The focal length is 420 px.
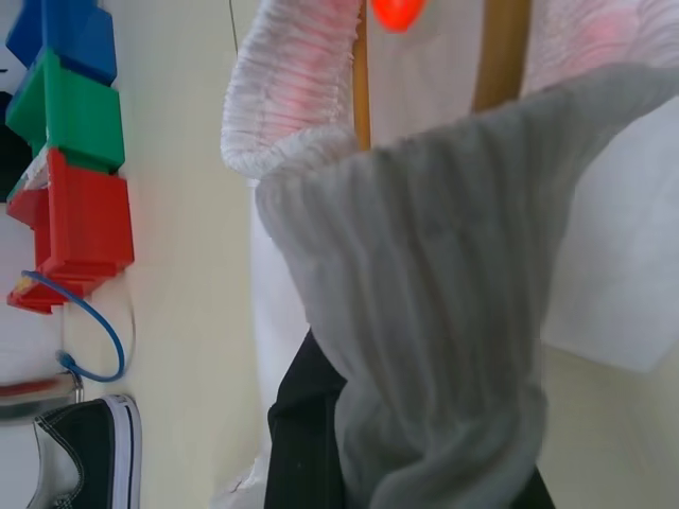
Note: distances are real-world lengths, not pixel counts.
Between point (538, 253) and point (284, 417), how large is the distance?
5.9 centimetres

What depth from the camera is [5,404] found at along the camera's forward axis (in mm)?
436

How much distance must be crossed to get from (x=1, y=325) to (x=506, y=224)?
593 mm

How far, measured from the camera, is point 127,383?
1.366 feet

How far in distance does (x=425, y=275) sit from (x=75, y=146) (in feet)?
1.533

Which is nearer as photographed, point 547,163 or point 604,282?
point 547,163

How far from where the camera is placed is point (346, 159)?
7.7 cm

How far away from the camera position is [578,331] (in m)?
0.169

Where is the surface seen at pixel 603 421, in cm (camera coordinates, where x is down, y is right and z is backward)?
(6.5, 10.3, -16.0)

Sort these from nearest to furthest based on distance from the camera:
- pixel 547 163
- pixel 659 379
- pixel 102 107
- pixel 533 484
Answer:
pixel 533 484 → pixel 547 163 → pixel 659 379 → pixel 102 107

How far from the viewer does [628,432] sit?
0.155 meters

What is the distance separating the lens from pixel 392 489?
6.3cm

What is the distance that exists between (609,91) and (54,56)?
1.739 feet

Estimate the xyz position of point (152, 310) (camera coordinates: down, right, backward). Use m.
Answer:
(0.052, -0.179, -0.399)

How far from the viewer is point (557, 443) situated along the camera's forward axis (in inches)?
6.66

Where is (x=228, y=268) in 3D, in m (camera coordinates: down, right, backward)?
(0.010, -0.086, -0.326)

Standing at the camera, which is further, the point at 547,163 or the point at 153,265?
the point at 153,265

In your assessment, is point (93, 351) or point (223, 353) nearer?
point (223, 353)

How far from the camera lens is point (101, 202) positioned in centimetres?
42.6

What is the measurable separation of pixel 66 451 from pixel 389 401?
412 millimetres

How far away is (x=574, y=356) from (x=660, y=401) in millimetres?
31

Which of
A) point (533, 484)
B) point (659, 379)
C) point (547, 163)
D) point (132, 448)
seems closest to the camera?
point (533, 484)

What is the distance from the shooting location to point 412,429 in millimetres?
69
